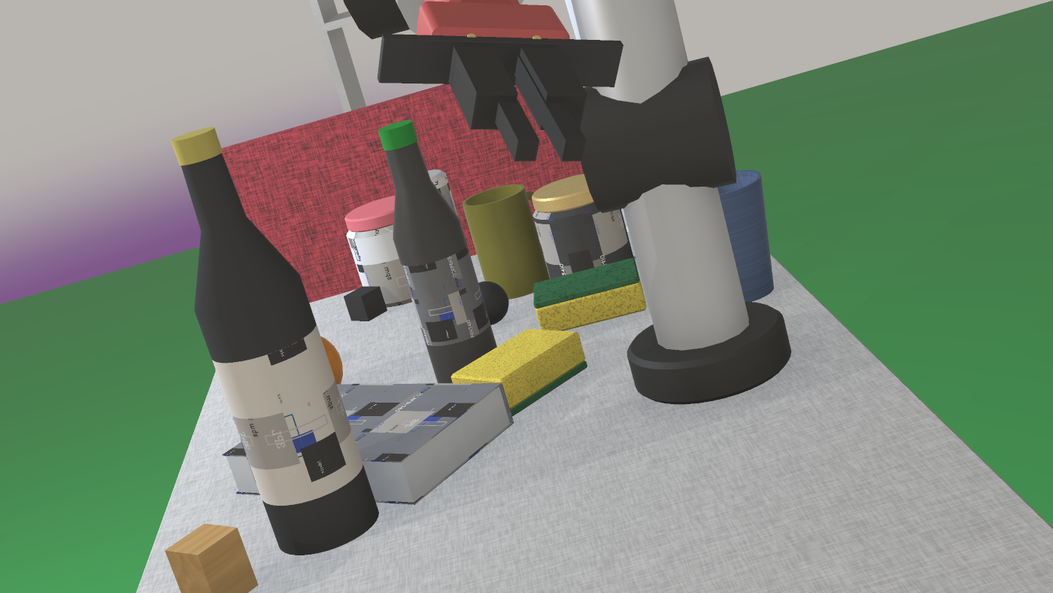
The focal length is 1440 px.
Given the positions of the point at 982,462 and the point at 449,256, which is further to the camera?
the point at 449,256

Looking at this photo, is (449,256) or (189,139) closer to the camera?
(189,139)

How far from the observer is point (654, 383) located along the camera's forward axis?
3.593 ft

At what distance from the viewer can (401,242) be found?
123.0 centimetres

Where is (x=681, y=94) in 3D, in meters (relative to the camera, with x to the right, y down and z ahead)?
(0.111, -0.145, 1.033)

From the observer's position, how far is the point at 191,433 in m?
3.731

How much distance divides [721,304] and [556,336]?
0.179m

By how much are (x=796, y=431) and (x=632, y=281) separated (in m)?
0.347

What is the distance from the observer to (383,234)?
5.003 ft

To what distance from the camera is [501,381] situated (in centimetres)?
115.2

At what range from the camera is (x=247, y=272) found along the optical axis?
96.6 centimetres

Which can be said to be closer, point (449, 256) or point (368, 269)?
point (449, 256)

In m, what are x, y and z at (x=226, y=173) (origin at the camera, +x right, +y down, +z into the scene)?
(-0.202, -0.083, 0.969)

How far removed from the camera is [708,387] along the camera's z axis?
1.075m

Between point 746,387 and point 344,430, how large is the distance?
0.982ft

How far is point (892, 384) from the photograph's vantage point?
40.26 inches

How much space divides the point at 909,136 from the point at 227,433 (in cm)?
365.5
